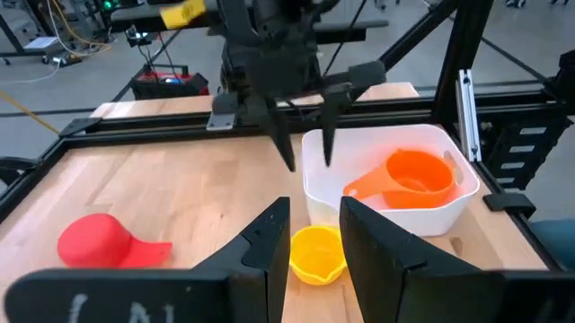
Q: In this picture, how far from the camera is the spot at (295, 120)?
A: 548 millimeters
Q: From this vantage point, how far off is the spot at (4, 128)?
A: 2373 millimeters
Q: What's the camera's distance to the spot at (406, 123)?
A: 547 millimeters
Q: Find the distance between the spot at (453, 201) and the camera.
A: 333 millimeters
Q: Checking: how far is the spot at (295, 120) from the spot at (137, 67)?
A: 3277 millimeters
